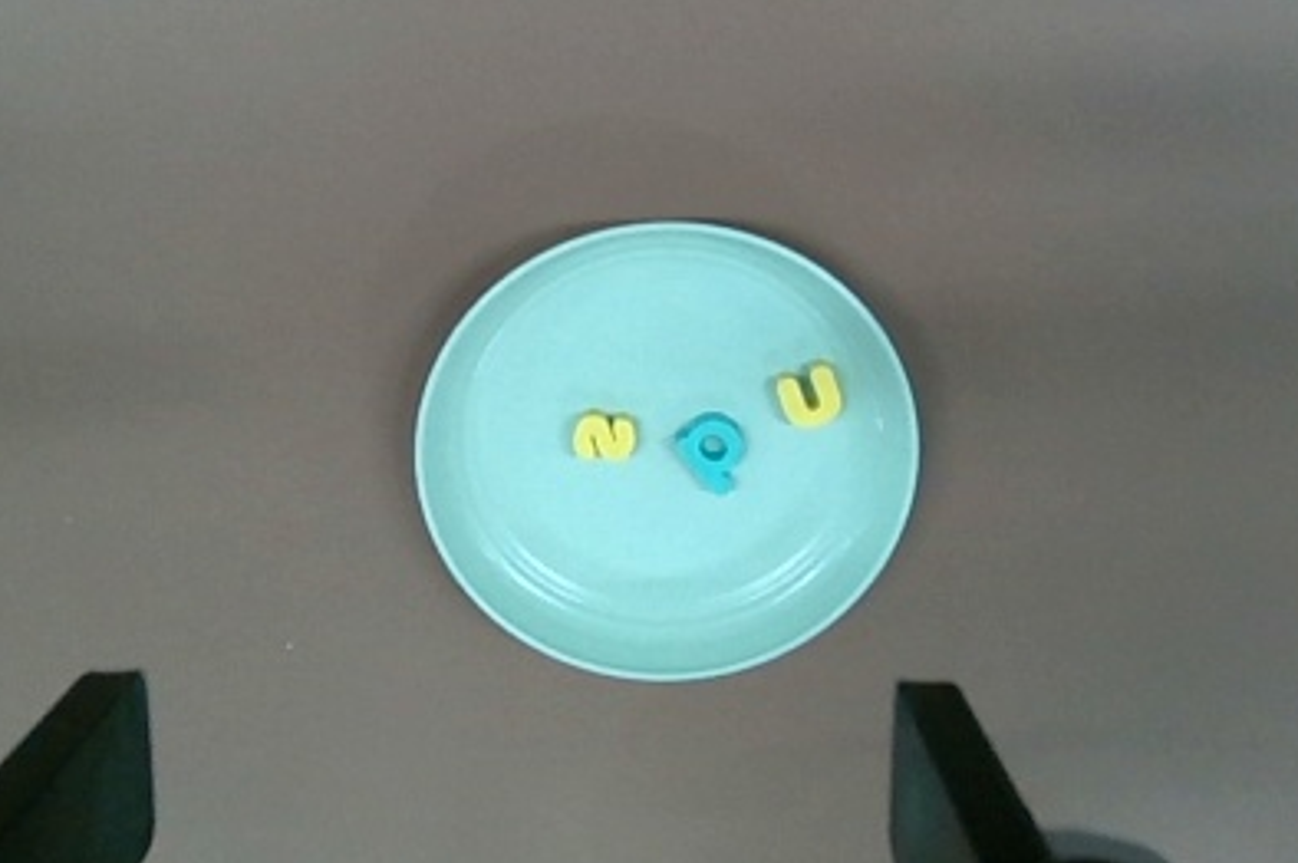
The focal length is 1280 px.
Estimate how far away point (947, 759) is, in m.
0.128
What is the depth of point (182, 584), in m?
0.548
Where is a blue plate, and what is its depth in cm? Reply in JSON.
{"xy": [634, 571], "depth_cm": 54.0}
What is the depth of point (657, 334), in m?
0.510
